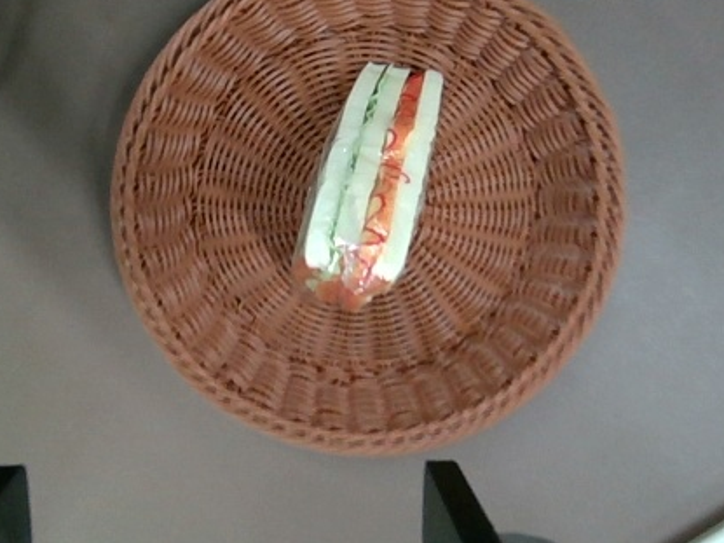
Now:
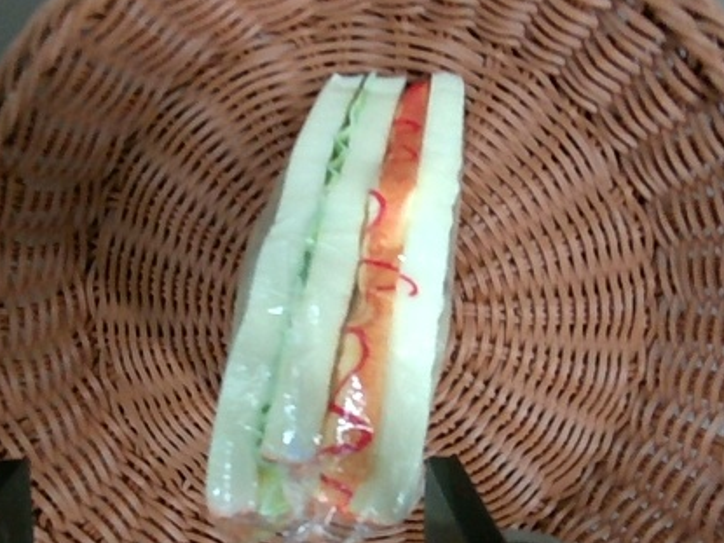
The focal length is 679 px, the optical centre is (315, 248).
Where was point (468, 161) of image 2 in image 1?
[440, 122]
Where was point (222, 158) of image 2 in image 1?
[293, 103]
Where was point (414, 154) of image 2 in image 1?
[412, 113]
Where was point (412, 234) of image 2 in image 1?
[409, 153]
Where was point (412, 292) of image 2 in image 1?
[407, 181]
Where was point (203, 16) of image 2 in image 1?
[296, 17]
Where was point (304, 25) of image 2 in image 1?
[353, 29]
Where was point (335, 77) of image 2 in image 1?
[370, 64]
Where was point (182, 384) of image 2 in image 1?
[248, 240]
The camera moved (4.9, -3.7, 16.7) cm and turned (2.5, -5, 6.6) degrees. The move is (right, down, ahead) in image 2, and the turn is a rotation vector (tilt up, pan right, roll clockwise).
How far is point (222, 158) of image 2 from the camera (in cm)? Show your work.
Same point in image 1: (293, 103)
Lens distortion: small
Corrected for the turn = (293, 103) rotated by (-2.5, 5, -6.6) degrees = (337, 134)
Disparity in x = 337 − 222 = 115 px
Pixels from centre = 337 − 315 = 22 px
Depth = (focal length × move right − pixels from centre × move ahead) / disparity = (679 × 4.9 − 22 × 16.7) / 115 = (3327.1 − 367.4) / 115 = 2959.7 / 115 = 25.7 cm
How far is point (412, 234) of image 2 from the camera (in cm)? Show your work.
Same point in image 1: (409, 153)
Lens distortion: small
Corrected for the turn = (409, 153) rotated by (-2.5, 5, -6.6) degrees = (459, 168)
Disparity in y = 168 − 234 = -66 px
Pixels from centre = 168 − 248 = -80 px
Depth = (focal length × move down − pixels from centre × move ahead) / disparity = (679 × (-3.7) − (-80) × 16.7) / (-66) = (-2512.3 − (-1336)) / (-66) = -1176.3 / (-66) = 17.8 cm
